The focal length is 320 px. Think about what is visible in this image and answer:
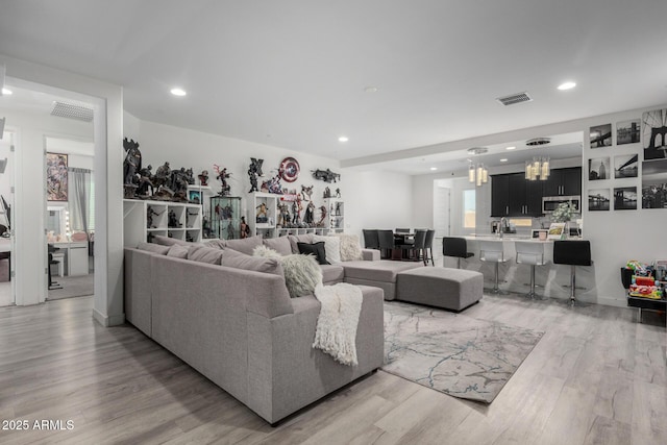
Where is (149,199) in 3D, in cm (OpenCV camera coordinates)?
(-251, -31, 444)

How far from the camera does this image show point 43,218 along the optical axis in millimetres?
4598

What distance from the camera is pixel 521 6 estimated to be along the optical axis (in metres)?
2.20

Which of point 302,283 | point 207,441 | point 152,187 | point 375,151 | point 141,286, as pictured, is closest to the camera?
point 207,441

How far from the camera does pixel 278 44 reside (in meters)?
2.70

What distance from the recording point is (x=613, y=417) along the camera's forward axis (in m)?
1.94

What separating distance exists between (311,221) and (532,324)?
15.0ft

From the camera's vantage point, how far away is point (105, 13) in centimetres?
227

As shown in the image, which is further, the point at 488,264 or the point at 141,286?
the point at 488,264

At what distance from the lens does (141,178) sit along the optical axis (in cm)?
439

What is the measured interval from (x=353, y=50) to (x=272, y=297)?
2.20 meters

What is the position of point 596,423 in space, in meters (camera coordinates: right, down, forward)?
(1.52, 1.16, 1.88)

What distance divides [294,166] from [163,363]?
16.2 feet

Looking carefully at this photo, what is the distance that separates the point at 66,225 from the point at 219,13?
7770mm

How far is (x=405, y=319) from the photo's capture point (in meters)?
3.83

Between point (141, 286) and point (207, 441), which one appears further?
point (141, 286)

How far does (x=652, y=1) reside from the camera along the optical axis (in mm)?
2139

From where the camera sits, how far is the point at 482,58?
2.93 meters

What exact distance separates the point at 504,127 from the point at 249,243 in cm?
436

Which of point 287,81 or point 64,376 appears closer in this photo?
point 64,376

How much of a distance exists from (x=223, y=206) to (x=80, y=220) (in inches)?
182

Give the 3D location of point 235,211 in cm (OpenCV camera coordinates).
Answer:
(-176, -21, 582)

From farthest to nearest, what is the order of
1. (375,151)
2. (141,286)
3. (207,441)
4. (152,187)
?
1. (375,151)
2. (152,187)
3. (141,286)
4. (207,441)
